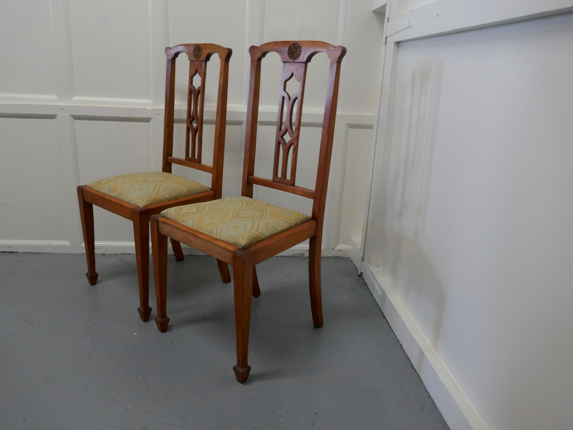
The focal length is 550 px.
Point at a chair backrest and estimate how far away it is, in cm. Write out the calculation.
Location: (285, 122)
Edges: (296, 42), (318, 231)
Apparent size = √((318 - 296)² + (231 - 42)²) = 190 px
Actual size ≈ 67.0 cm
Distance from the camera = focal length · actual size / apparent size = 550 · 67.0 / 190 = 193.9 cm
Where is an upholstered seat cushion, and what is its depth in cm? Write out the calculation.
Location: (237, 220)
Edges: (162, 215), (308, 220)
Apparent size = √((308 - 162)² + (220 - 215)²) = 146 px
Actual size ≈ 48.3 cm
Distance from the camera = focal length · actual size / apparent size = 550 · 48.3 / 146 = 182.0 cm
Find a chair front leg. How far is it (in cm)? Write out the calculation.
Location: (242, 310)
Edges: (241, 382), (246, 249)
Apparent size = √((246 - 241)² + (382 - 249)²) = 133 px
Actual size ≈ 40.9 cm
Distance from the camera = focal length · actual size / apparent size = 550 · 40.9 / 133 = 169.1 cm
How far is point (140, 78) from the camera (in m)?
2.421
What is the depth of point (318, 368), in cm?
181.0
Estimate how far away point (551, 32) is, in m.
1.289
